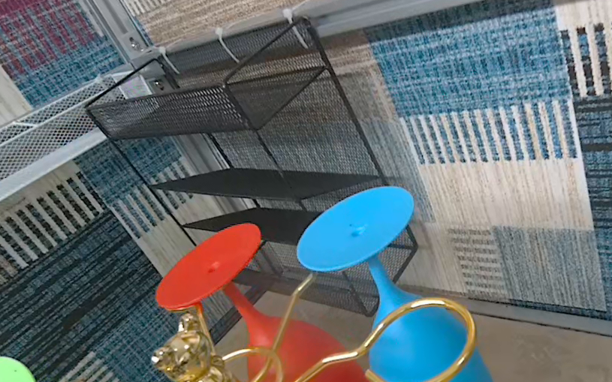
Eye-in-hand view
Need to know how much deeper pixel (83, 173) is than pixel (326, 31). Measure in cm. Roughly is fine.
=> 30
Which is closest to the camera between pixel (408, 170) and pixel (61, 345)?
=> pixel (408, 170)
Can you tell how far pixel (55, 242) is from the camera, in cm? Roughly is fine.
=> 82
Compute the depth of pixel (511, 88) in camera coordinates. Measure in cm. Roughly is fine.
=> 49
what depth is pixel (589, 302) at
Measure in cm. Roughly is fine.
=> 55
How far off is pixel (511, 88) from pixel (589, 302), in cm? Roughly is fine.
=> 27
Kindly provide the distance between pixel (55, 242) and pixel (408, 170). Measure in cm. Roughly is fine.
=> 51
